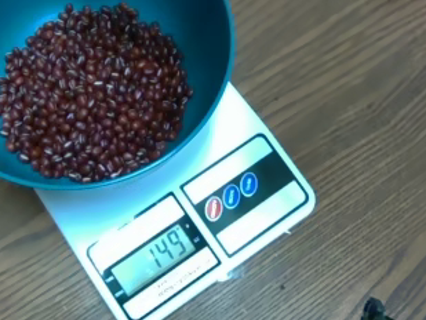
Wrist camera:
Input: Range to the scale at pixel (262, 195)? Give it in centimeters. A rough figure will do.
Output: 30 cm
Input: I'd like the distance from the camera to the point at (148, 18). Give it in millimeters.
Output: 303 mm
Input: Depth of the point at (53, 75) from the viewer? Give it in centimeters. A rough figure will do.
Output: 27 cm
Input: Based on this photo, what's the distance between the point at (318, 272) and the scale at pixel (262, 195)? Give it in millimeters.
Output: 64 mm
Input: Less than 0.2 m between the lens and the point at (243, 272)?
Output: No
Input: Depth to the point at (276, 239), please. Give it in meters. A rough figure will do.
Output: 0.31 m
